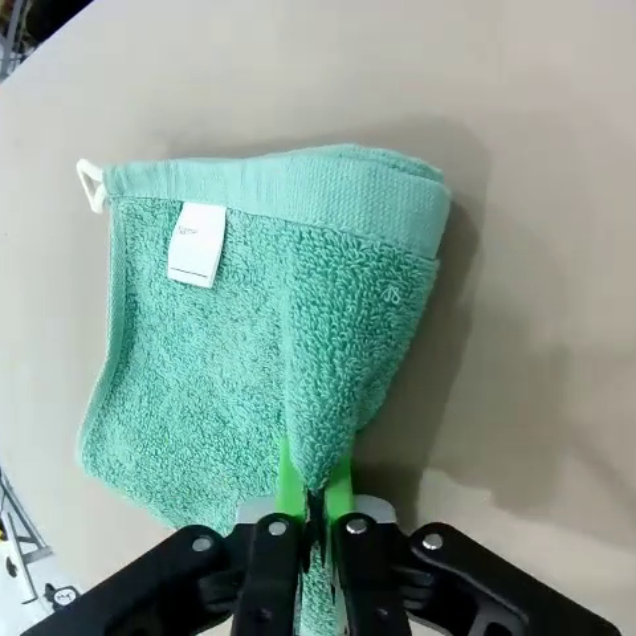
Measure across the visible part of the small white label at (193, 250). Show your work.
True size ≈ 2.9 cm
Edge pixels: (187, 282), (204, 205)
Size in the image = √((204 - 187)² + (282 - 205)²) = 79 px
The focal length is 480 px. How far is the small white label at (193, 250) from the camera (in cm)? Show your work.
Distance = focal length · true size / size in the image = 480 · 2.9 / 79 = 17.6 cm
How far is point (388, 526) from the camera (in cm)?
10.2
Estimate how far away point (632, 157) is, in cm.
9.8
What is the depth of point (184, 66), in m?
0.208
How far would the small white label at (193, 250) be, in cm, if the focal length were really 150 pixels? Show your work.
Distance = focal length · true size / size in the image = 150 · 2.9 / 79 = 5.5 cm
